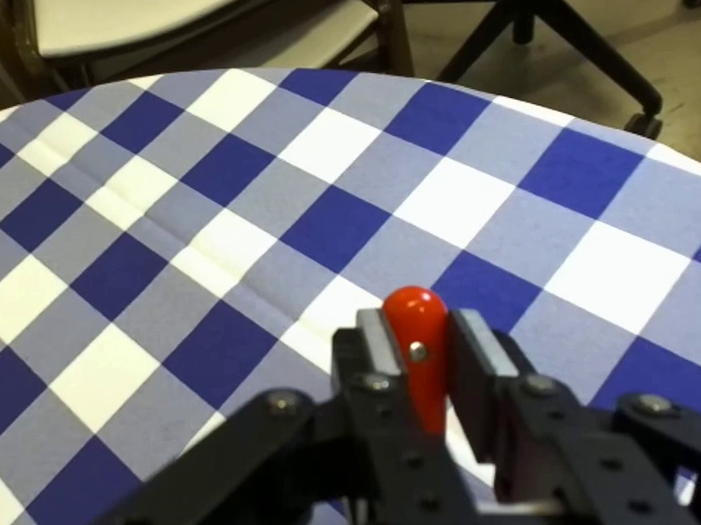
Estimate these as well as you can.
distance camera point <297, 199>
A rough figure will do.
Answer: ~36cm
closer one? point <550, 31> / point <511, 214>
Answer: point <511, 214>
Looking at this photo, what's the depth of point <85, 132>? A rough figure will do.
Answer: ~42cm
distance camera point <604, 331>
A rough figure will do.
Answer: ~28cm
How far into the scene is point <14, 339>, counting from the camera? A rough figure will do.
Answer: ~34cm
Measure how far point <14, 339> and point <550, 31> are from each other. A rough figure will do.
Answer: ~142cm
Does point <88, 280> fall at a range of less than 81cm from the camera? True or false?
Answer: true
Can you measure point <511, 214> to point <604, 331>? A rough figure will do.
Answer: ~7cm
